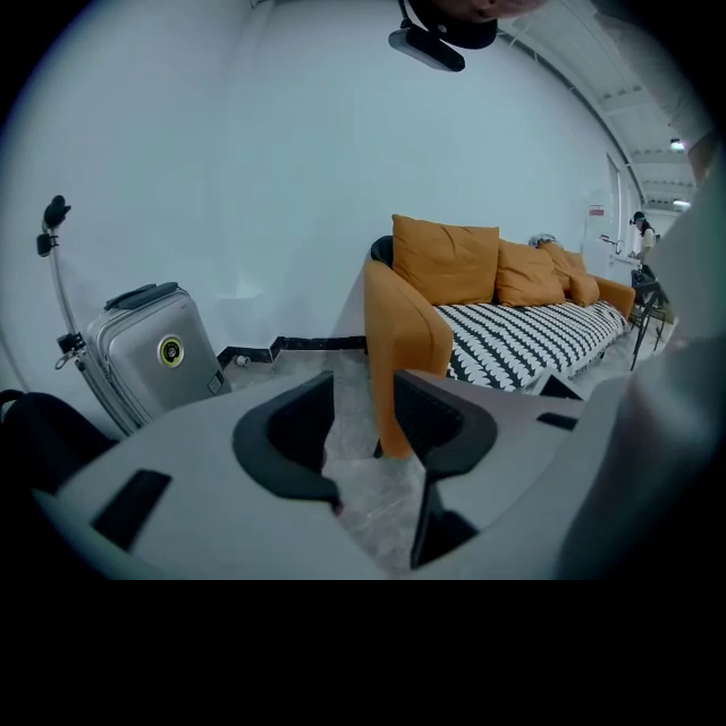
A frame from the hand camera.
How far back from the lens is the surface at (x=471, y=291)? approximately 23.1 inches
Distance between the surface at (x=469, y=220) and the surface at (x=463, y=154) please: approximately 12.5 inches
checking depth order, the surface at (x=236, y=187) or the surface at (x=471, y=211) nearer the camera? the surface at (x=236, y=187)
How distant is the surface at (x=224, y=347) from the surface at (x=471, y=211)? approximately 56.4 inches
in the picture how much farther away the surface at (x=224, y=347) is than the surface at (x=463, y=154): approximately 5.7 inches
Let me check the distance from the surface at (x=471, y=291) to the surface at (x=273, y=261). approximately 32.4 inches
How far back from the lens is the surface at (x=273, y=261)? approximately 27.9 inches
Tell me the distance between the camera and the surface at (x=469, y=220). approximately 27.5 inches
